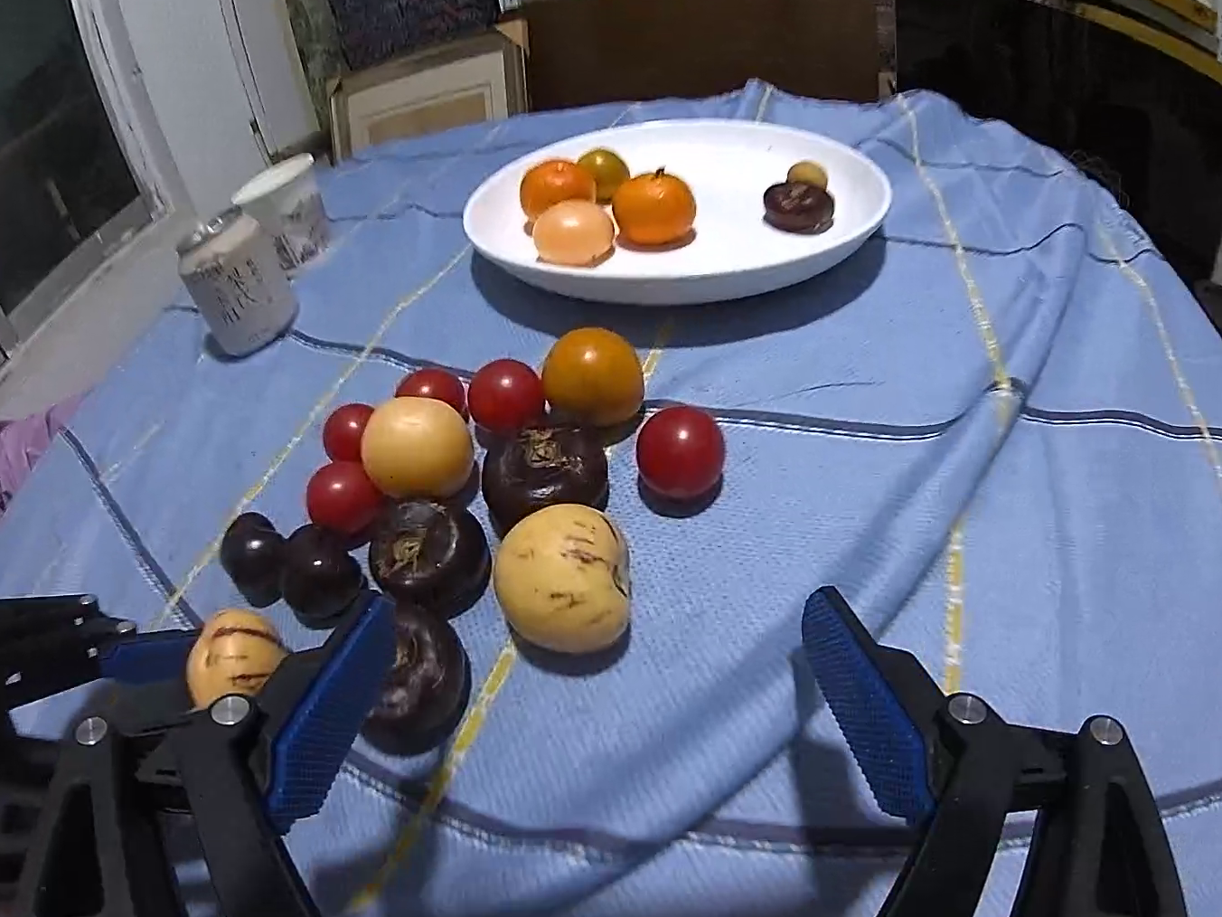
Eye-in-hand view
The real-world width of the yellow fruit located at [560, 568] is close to 3.7 centimetres.
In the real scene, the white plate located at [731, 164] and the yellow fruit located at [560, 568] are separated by 34.8 centimetres, point to point.
